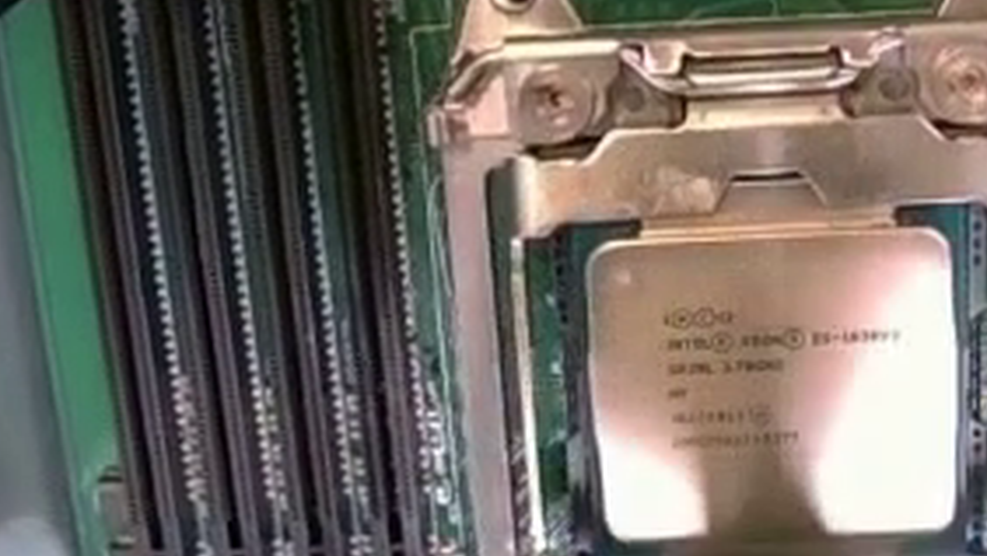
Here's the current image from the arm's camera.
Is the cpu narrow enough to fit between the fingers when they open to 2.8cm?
no

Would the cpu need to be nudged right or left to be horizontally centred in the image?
left

